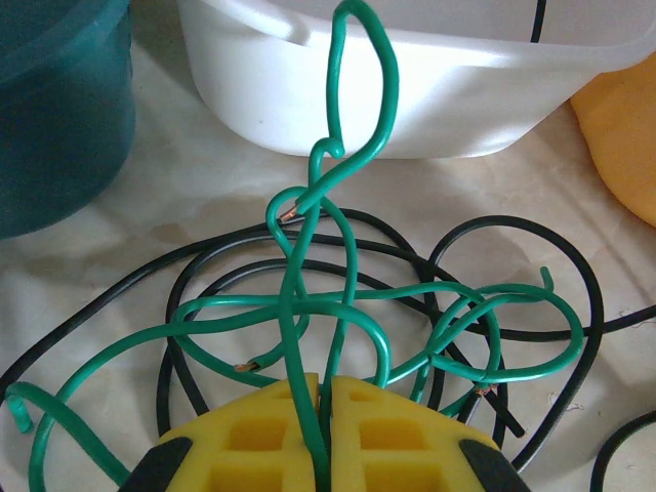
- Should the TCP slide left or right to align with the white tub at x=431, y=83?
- Right.
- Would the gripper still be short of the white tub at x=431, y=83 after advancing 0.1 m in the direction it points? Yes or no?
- No.
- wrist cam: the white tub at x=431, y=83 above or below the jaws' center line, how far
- 0.065 m up.
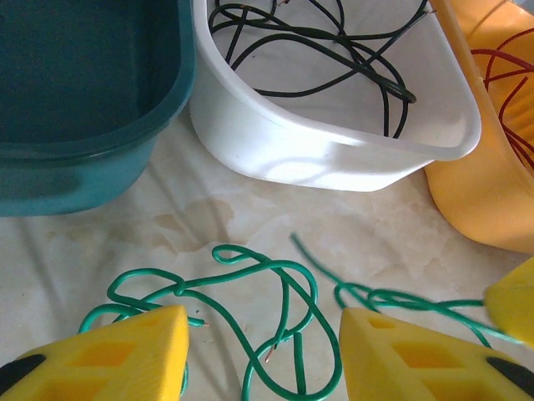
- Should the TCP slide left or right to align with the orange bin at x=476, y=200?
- Right.
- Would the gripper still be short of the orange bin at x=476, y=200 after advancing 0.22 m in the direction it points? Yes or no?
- No.
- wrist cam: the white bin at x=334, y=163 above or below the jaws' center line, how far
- 0.020 m up.
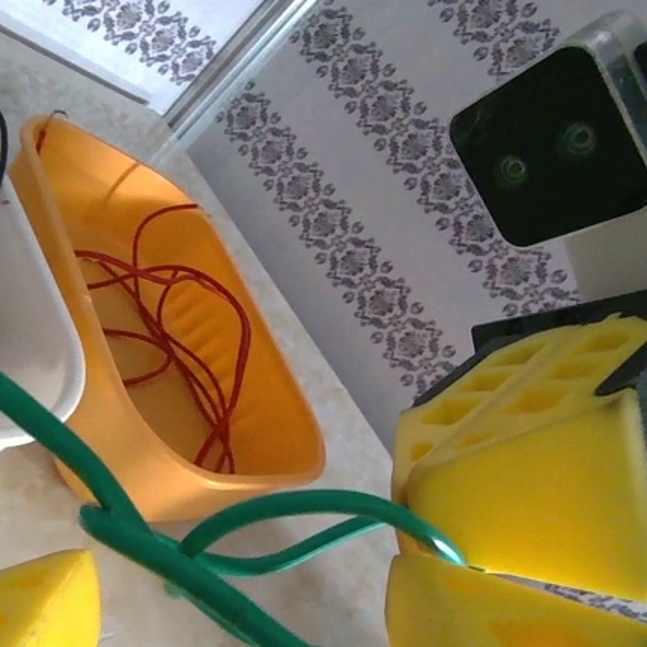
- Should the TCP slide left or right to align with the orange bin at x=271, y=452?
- Right.
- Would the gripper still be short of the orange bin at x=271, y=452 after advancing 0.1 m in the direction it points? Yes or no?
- Yes.
